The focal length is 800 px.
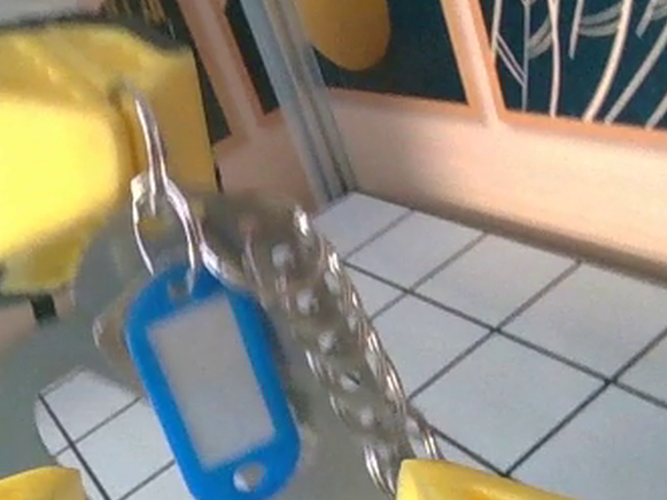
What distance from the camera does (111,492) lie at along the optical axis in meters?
0.598

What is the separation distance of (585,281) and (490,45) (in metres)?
0.199

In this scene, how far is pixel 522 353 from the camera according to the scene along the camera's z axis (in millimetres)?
596

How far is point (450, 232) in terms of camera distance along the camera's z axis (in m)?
0.766

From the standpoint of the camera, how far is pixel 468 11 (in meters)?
0.649

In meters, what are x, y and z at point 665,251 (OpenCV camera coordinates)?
(0.244, 0.000, 0.628)

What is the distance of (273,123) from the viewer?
893 mm

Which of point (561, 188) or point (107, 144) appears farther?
point (561, 188)

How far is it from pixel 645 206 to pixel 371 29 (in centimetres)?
29.6

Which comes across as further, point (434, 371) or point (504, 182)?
point (504, 182)

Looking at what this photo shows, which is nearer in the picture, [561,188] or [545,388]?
[545,388]

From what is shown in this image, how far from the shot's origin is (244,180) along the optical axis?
889mm

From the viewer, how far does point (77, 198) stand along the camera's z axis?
12.8 cm

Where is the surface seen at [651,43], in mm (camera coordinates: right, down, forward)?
(204, -134, 540)

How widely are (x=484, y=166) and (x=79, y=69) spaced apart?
24.56 inches

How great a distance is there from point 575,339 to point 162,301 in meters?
0.501

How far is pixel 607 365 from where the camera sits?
0.562 m

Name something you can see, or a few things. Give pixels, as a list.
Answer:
- key (208, 388)
